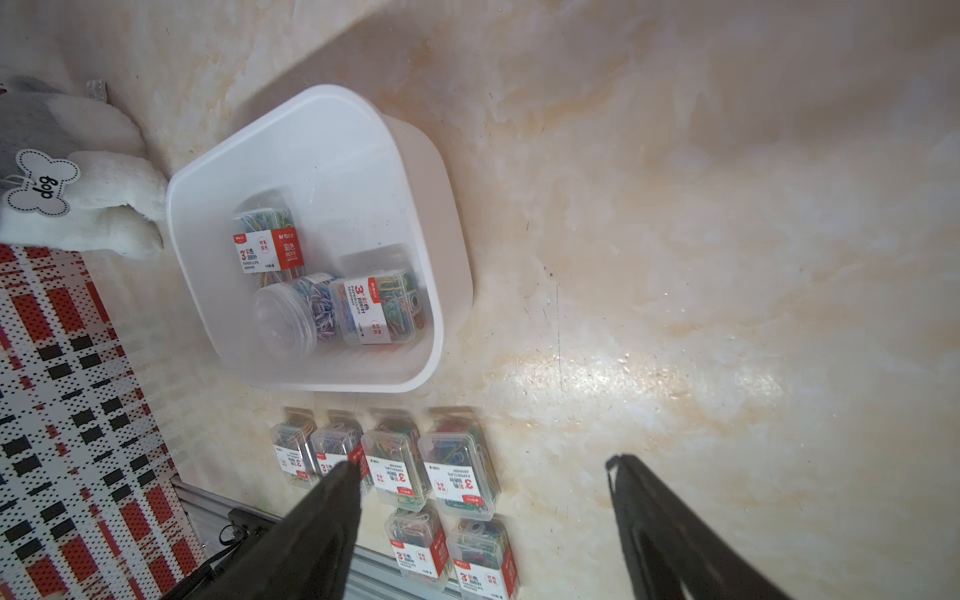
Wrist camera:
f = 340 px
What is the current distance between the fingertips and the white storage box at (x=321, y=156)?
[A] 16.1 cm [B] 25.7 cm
B
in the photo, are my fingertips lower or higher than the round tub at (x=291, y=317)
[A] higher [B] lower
B
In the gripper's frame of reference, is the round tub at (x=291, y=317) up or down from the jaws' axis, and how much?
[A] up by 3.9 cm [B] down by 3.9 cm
B
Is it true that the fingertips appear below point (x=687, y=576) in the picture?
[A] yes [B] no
B
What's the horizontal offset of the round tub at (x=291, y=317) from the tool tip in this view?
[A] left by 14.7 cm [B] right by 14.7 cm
A
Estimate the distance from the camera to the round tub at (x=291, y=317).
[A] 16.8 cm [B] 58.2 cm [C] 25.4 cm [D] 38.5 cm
C
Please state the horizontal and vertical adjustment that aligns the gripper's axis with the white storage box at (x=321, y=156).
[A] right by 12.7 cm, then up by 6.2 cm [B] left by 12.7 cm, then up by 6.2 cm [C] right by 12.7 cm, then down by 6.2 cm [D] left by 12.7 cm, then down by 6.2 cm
B
